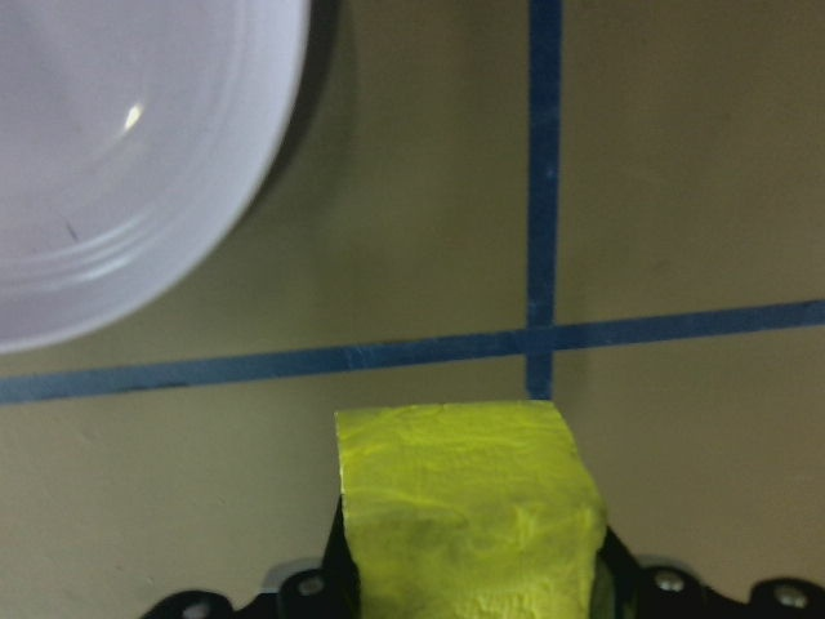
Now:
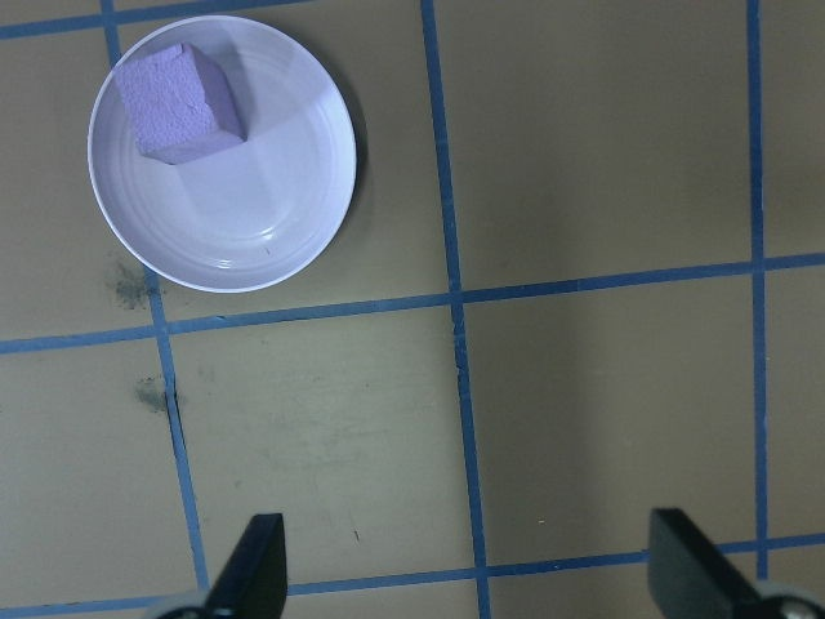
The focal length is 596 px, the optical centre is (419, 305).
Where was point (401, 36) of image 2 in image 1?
out of view
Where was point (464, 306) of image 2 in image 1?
[557, 357]
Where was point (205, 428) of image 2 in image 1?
out of view
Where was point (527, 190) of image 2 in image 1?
[742, 88]
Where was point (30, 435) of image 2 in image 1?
out of view
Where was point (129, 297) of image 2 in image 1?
out of view
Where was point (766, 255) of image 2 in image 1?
out of view
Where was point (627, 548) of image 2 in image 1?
out of view
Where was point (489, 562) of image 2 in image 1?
out of view
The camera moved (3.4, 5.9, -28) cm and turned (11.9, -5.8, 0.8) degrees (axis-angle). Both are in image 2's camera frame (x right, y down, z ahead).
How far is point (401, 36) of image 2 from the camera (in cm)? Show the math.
In image 1: out of view, so can't triangulate
Depth by eye ≈ 44.7 cm
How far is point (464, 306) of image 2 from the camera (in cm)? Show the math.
In image 1: (557, 357)
Lens distortion: small
With the camera's turn undone = (557, 357) rotated by (-11.9, 5.8, -0.8) degrees = (631, 487)
Shift in y = 487 - 306 = 181 px
Pixels from centre = 487 - 305 = 182 px
Depth = (focal length · move down - pixels from centre · move ahead) / shift = (596 · 5.9 - 182 · (-28)) / 181 = (3516.4 - (-5096)) / 181 = 8612.4 / 181 = 47.6 cm
